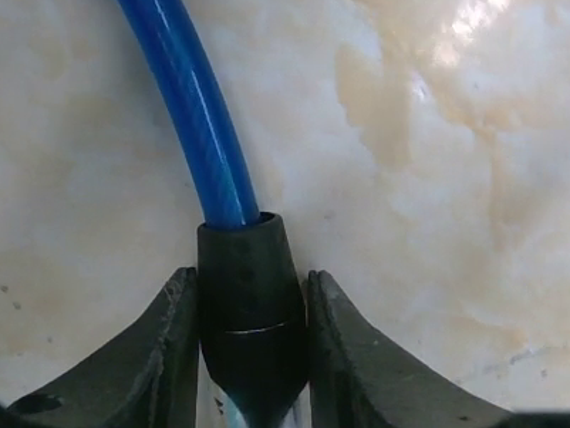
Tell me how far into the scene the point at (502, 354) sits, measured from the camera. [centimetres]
15.5 cm
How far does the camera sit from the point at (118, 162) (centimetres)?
14.8 cm
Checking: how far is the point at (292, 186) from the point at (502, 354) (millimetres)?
67 mm
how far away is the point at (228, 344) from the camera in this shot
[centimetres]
13.5 cm
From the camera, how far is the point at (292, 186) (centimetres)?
14.7 cm
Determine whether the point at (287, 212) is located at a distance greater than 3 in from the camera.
yep
